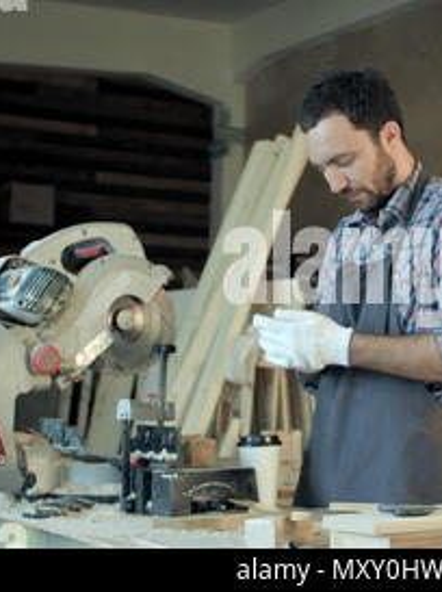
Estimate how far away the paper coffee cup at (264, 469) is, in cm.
235.7
